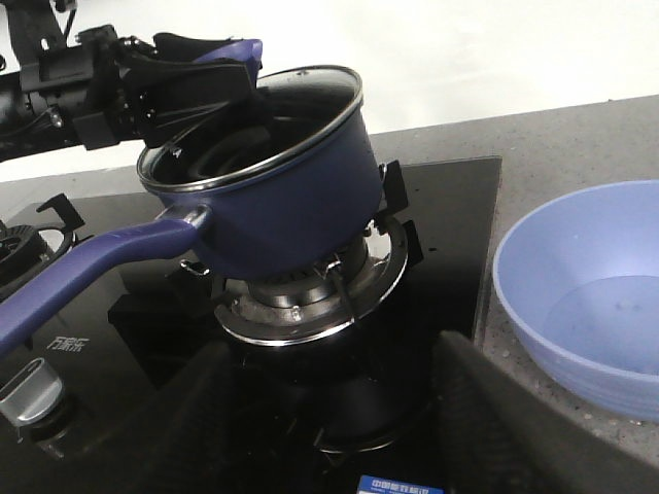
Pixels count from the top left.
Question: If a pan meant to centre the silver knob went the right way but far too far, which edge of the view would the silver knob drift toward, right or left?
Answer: right

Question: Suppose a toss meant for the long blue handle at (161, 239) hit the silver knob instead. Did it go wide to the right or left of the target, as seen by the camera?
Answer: left

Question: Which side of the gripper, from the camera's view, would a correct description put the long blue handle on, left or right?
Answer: left

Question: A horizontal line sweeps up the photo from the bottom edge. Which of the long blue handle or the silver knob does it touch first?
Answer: the silver knob

